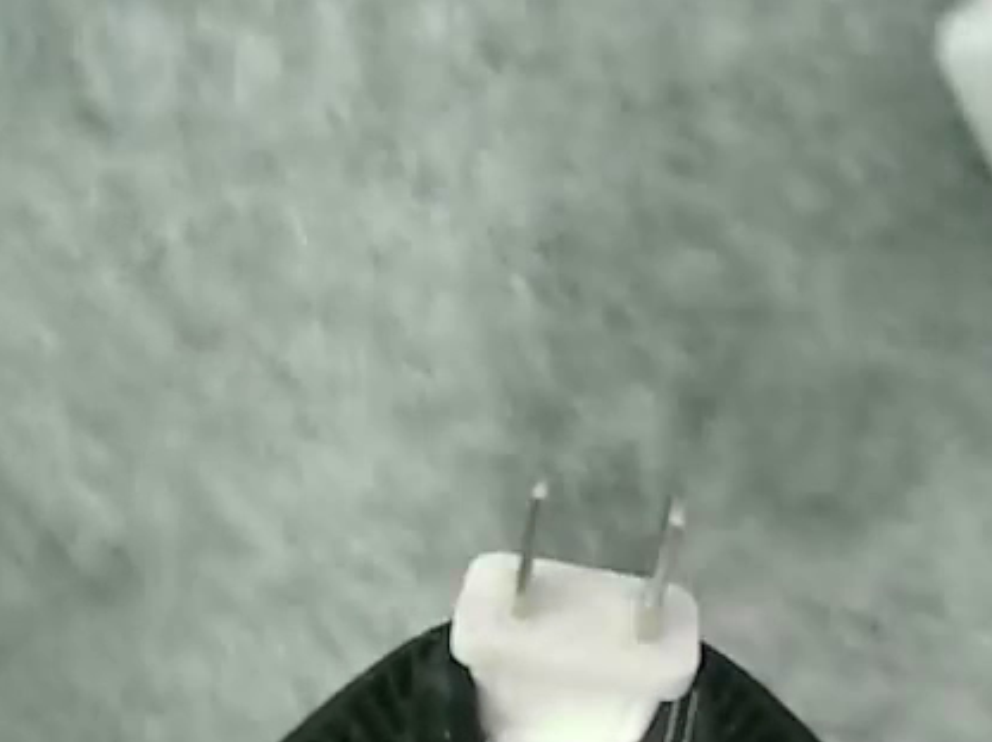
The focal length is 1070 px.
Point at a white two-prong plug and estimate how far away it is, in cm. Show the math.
Pixel: (572, 648)
Edges: (479, 686), (698, 656)
Apparent size = √((698 - 479)² + (686 - 656)²) = 221 px
True size ≈ 2.3 cm
Distance = focal length · true size / apparent size = 1070 · 2.3 / 221 = 11.1 cm
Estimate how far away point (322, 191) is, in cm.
11.8
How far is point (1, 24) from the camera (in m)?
0.110
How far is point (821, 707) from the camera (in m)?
0.152
